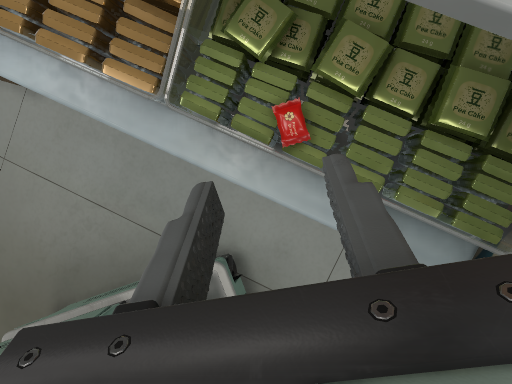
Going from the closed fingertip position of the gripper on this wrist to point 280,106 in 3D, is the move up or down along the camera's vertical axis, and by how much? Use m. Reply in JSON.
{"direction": "up", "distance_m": 0.096}

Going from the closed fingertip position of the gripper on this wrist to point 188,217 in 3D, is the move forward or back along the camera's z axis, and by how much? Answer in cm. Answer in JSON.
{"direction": "back", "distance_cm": 2.7}

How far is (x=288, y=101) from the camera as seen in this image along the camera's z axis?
1.207 ft

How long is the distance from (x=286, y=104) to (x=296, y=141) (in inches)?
1.71

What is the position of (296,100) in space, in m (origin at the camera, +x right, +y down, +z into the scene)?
(0.046, -0.104, 0.366)

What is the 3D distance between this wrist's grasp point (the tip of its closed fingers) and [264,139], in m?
0.239

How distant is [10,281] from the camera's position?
39.46 inches

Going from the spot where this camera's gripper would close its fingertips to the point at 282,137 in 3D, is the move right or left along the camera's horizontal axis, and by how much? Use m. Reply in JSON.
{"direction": "right", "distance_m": 0.023}

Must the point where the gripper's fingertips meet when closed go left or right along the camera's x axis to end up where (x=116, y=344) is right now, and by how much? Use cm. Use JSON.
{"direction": "left", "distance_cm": 3.5}

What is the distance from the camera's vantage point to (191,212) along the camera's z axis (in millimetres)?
129

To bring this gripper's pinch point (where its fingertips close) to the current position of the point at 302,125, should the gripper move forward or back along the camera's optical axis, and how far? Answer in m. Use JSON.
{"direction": "forward", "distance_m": 0.210}

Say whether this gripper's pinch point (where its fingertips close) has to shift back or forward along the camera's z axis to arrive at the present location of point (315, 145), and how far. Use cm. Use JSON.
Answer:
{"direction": "forward", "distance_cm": 23.6}

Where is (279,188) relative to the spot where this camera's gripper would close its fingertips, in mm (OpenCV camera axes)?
(26, -3, 300)

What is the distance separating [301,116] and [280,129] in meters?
0.027

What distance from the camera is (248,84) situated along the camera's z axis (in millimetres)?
380

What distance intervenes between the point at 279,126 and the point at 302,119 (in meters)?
0.027

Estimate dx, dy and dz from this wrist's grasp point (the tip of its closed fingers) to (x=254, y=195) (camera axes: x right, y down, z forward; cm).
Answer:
(-1.1, 1.2, 71.3)

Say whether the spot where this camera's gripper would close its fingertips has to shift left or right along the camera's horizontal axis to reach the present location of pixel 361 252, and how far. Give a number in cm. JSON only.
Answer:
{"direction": "right", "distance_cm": 2.2}

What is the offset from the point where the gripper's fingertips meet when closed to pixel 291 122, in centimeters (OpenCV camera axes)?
(3.3, -7.6, 21.0)

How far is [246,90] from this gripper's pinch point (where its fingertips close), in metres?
0.259
